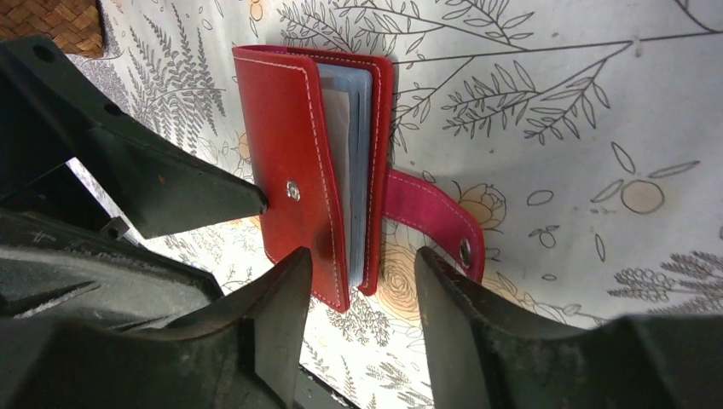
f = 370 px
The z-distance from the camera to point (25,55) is 146 millimeters.
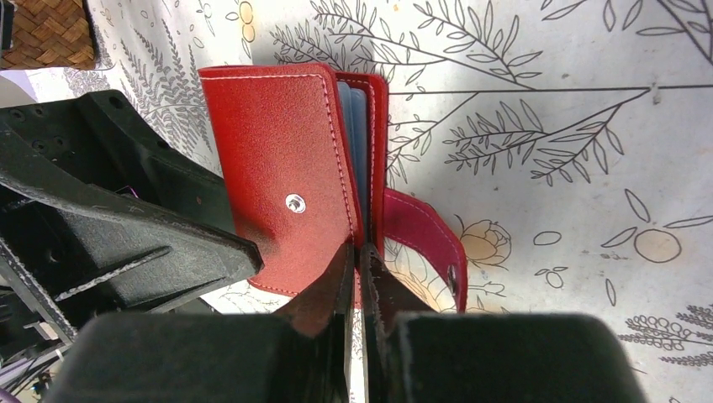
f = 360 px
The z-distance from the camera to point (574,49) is 86 millimeters.
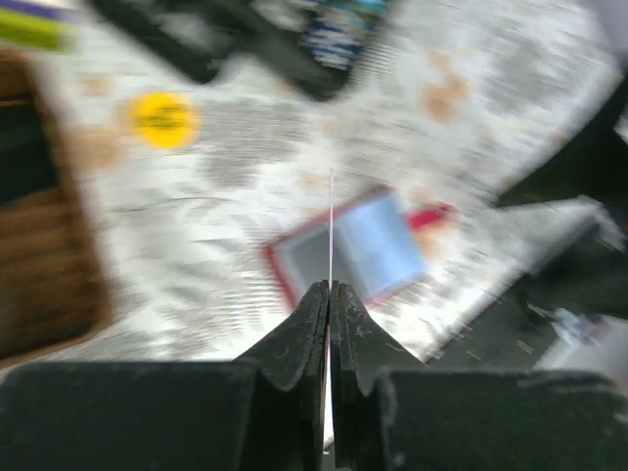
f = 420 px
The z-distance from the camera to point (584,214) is 587 millimeters.
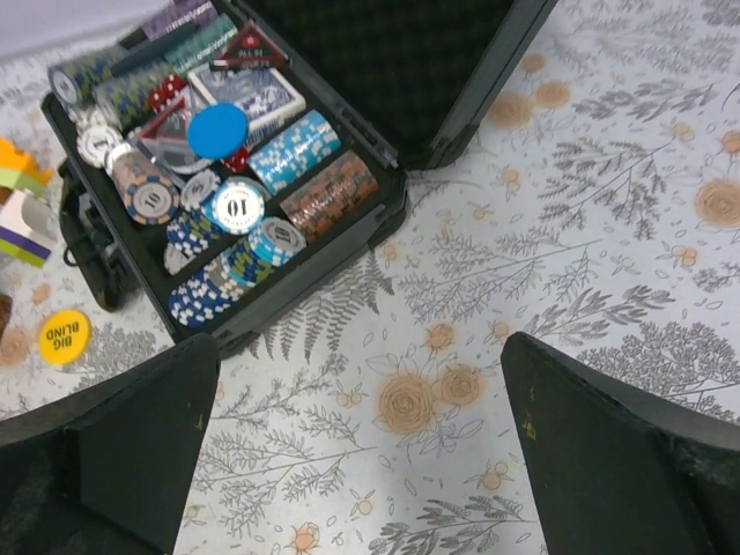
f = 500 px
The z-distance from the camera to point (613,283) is 370 millimeters.
